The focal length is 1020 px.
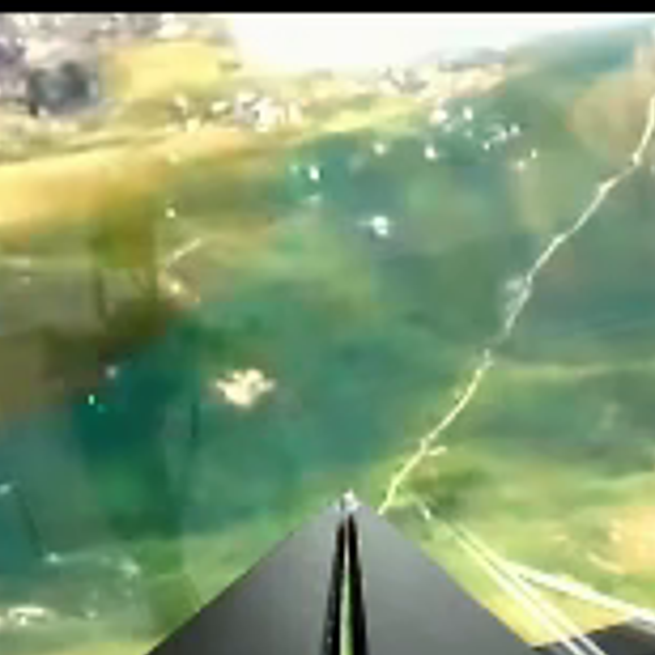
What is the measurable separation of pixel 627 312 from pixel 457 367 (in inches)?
2.72

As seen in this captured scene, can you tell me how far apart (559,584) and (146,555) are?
16.0cm

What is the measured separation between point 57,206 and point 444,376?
0.489ft

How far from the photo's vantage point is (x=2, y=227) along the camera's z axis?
1.132 ft

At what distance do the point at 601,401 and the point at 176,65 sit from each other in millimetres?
198

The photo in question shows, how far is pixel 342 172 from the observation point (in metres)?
0.363

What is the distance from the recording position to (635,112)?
1.243 ft

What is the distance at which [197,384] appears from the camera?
0.362 meters

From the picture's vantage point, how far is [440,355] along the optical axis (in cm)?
37.5

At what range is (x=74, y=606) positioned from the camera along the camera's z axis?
36.3cm

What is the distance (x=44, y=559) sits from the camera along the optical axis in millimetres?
359

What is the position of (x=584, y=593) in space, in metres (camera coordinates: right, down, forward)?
(0.101, 0.105, 0.397)

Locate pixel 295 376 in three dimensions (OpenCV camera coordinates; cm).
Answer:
(-1.1, 1.8, 36.7)

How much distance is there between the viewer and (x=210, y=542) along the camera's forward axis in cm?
36.8

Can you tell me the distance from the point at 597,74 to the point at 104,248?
0.187 metres

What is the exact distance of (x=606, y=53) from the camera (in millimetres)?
375

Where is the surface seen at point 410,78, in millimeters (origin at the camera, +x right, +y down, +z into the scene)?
(29, -87, 364)

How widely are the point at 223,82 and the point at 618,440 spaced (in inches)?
7.81
